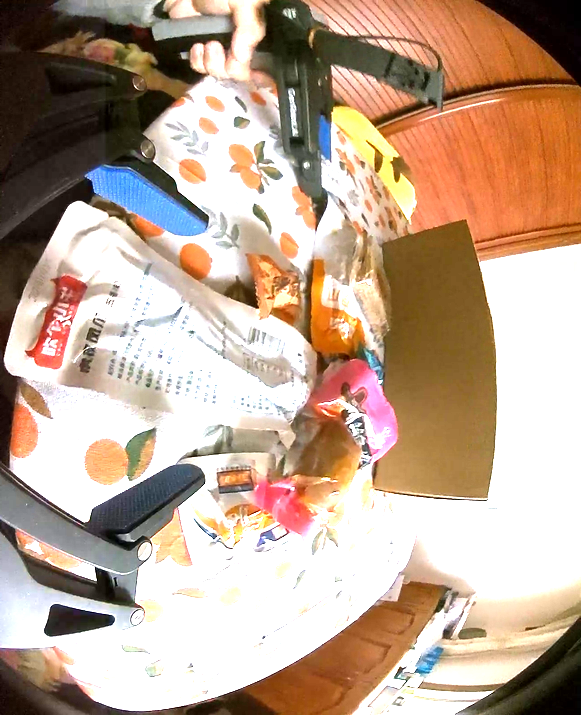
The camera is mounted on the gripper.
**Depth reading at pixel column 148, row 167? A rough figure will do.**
approx. 62 millimeters

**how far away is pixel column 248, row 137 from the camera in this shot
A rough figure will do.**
approx. 172 millimeters

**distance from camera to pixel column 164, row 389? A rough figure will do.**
approx. 114 millimeters

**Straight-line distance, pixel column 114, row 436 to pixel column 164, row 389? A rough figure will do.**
approx. 32 millimeters

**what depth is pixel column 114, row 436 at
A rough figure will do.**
approx. 96 millimeters

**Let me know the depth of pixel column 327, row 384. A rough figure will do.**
approx. 168 millimeters

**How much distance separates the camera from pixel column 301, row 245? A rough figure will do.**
approx. 203 millimeters

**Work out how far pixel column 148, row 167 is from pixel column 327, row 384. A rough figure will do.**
approx. 147 millimeters

